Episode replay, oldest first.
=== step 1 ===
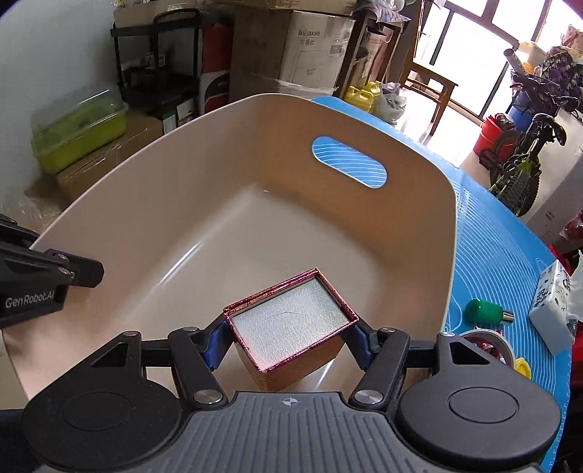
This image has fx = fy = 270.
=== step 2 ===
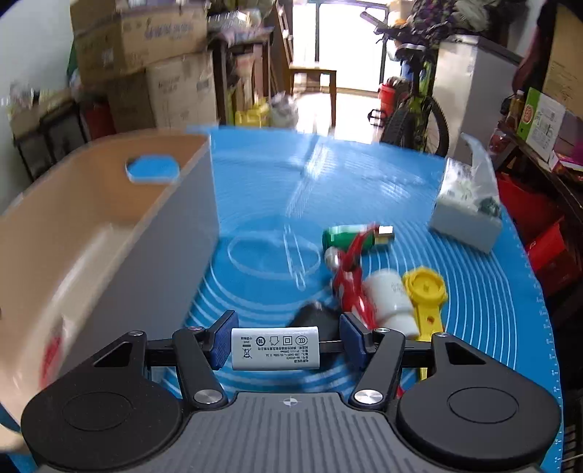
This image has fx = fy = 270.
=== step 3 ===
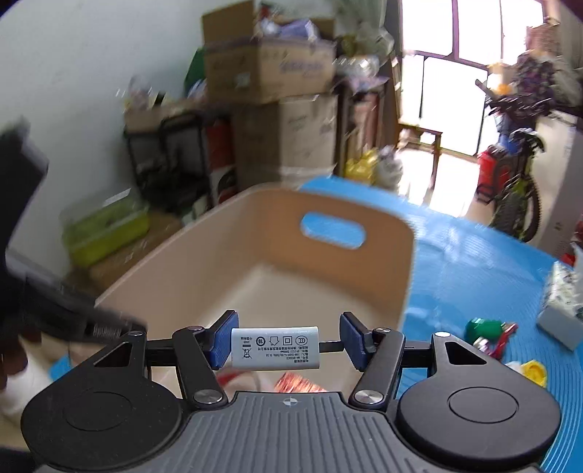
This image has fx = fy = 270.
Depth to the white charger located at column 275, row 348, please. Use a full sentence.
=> The distance from the camera to the white charger located at column 275, row 348 is 4.6 in.
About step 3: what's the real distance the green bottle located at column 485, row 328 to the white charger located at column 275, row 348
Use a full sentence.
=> The direct distance between the green bottle located at column 485, row 328 and the white charger located at column 275, row 348 works out to 11.0 in.
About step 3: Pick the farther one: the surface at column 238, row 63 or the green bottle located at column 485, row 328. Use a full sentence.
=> When the surface at column 238, row 63 and the green bottle located at column 485, row 328 are compared by camera distance, the farther is the surface at column 238, row 63.
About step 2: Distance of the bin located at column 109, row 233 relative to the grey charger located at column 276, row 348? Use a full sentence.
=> The direct distance between the grey charger located at column 276, row 348 and the bin located at column 109, row 233 works out to 11.9 in.
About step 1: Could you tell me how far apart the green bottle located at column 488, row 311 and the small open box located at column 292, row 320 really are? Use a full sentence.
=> The estimated distance from the small open box located at column 292, row 320 to the green bottle located at column 488, row 311 is 10.4 in.
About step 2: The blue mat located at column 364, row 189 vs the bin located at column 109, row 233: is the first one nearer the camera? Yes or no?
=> No
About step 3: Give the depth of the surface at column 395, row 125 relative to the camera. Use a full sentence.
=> From where the picture was taken, the surface at column 395, row 125 is about 65.6 in away.
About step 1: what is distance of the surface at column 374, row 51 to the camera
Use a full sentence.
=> The camera's distance to the surface at column 374, row 51 comes out to 44.2 in.
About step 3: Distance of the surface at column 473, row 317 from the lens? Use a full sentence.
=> The surface at column 473, row 317 lies at roughly 11.7 in from the camera.
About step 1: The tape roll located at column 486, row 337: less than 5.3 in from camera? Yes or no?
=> No
